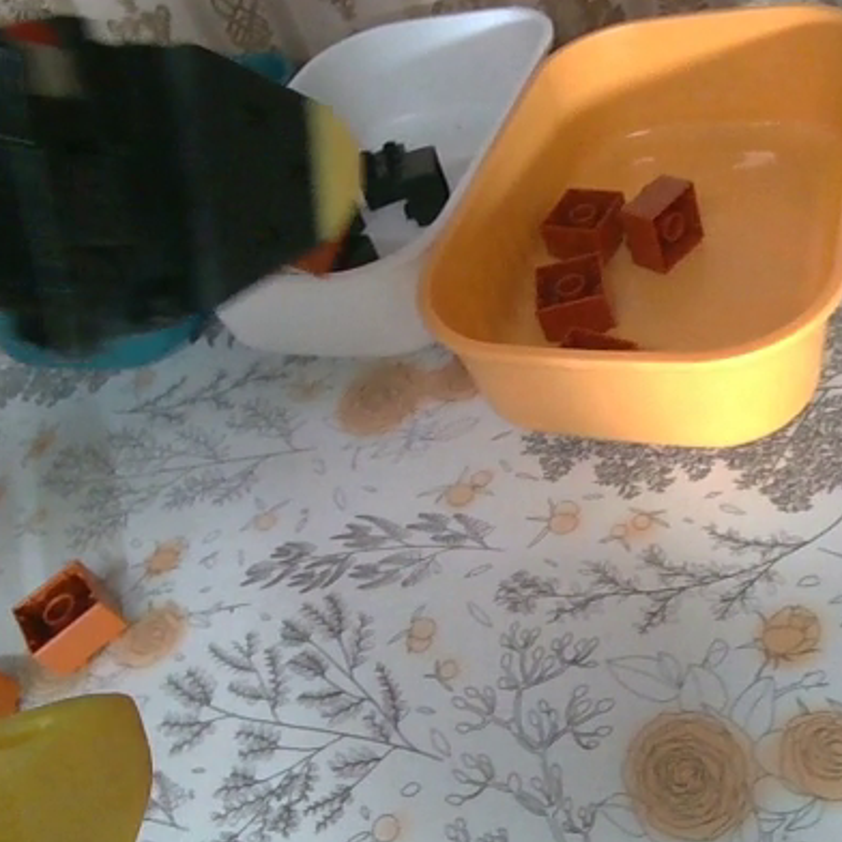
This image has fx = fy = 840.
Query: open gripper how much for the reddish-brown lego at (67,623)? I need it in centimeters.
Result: Looks like 3 centimeters.
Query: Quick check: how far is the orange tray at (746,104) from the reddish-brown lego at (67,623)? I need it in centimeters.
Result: I'd say 41 centimeters.
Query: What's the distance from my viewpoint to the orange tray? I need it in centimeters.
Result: It's roughly 44 centimeters from the lens.
